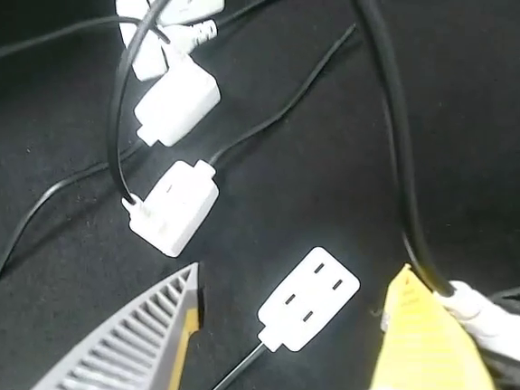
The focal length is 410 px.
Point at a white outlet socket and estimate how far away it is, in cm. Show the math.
Location: (307, 286)
Opposite edges: (265, 345), (340, 264)
Size in pixels = sqrt((340 - 265)**2 + (345 - 264)**2) = 110 px
True size ~ 5.7 cm
Distance = focal length * true size / size in pixels = 410 * 5.7 / 110 = 21.2 cm
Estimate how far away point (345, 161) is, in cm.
24.4
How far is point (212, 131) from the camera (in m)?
0.26
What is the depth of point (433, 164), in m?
0.24
